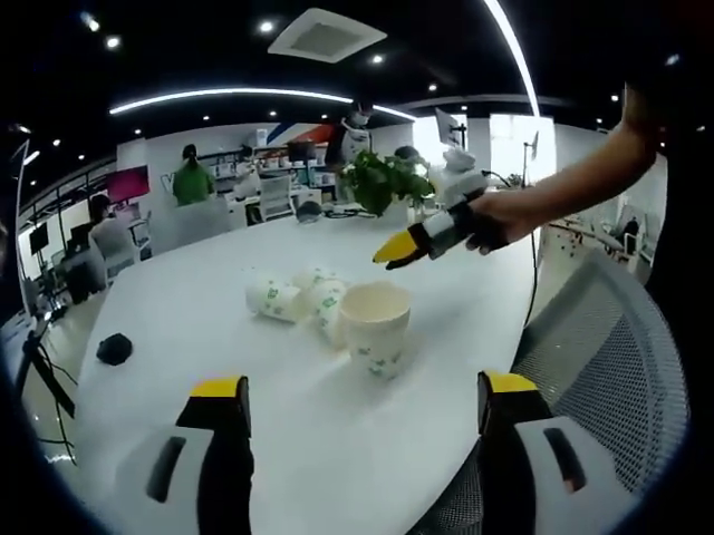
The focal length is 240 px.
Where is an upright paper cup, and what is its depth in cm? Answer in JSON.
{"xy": [376, 328], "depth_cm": 20.8}
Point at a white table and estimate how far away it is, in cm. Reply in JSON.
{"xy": [469, 323], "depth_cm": 34.0}
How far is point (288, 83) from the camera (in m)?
3.090
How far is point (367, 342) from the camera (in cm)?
21.7
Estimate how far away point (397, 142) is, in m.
5.834
